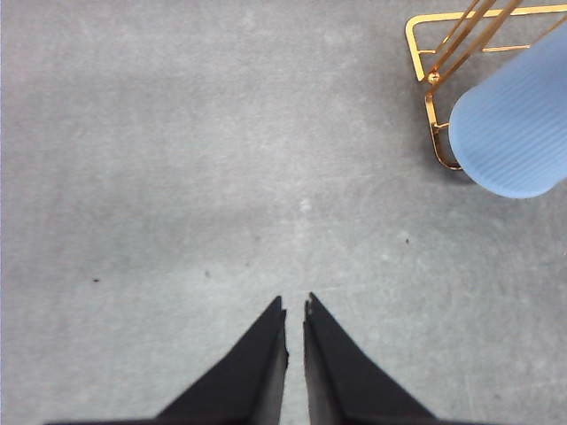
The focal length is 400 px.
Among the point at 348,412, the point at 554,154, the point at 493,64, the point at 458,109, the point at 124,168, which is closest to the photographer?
the point at 348,412

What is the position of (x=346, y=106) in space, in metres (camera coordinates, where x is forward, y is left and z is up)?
(0.321, -0.041, 0.084)

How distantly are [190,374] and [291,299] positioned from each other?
8.3cm

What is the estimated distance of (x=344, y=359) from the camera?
0.088 m

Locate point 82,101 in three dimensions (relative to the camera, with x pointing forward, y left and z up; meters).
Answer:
(0.301, 0.158, 0.082)

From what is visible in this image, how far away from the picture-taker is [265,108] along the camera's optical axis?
314 millimetres

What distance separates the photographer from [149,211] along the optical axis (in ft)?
0.950

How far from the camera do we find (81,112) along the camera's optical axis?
30.0cm

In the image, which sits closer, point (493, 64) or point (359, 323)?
point (359, 323)

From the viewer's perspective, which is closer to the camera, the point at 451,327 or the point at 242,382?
the point at 242,382

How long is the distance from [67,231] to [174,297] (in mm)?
87

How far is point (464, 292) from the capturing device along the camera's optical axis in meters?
0.300

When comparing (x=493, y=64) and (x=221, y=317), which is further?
(x=493, y=64)

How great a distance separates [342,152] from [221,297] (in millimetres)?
142

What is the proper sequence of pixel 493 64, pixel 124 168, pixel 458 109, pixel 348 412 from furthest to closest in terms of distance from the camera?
pixel 493 64 > pixel 124 168 > pixel 458 109 > pixel 348 412

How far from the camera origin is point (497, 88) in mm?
239

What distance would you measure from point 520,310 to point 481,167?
119 millimetres

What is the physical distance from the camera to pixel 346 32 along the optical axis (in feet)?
1.098

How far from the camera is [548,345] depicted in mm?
298

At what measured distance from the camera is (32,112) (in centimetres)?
29.6

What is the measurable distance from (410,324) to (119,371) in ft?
0.663

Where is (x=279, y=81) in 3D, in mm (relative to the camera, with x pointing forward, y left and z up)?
(320, 12, 104)

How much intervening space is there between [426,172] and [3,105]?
12.63 inches
